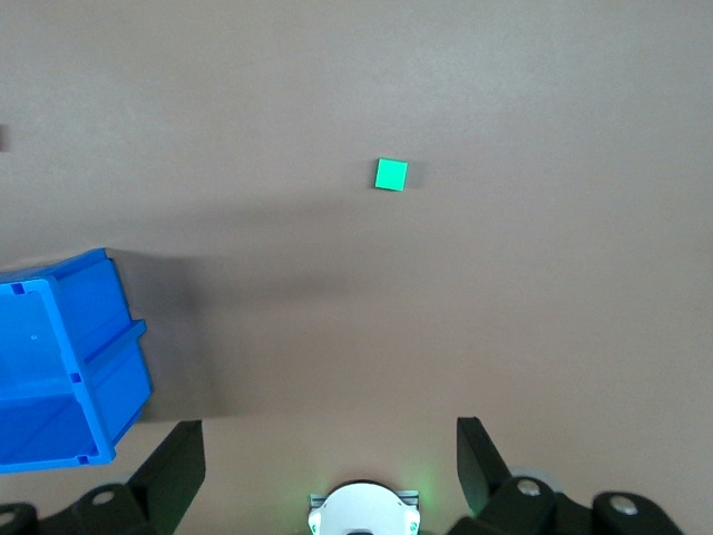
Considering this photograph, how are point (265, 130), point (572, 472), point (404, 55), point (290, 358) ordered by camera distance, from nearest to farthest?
point (404, 55)
point (265, 130)
point (290, 358)
point (572, 472)

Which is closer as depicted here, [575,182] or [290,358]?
[575,182]

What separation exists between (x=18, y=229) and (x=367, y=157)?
1.662ft

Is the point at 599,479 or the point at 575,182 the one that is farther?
the point at 599,479

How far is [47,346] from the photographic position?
66.1 centimetres

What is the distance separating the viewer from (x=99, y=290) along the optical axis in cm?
57.7

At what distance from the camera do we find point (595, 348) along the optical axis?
24.79 inches

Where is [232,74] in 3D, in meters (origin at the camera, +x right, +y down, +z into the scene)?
(-0.159, -0.244, 0.535)

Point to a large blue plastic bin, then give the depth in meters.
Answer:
[107,336], 0.581 meters

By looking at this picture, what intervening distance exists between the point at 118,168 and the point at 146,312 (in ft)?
0.692

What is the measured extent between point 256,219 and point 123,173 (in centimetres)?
18.9

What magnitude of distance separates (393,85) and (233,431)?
579 millimetres

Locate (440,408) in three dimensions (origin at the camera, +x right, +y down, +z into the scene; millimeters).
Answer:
(127, 218, 672)

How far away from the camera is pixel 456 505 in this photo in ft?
2.401

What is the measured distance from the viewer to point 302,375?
664 millimetres

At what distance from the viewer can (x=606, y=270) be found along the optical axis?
1.945ft

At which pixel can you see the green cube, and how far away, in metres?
(391,175), 0.538 metres

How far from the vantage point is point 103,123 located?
560 millimetres

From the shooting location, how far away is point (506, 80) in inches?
20.66
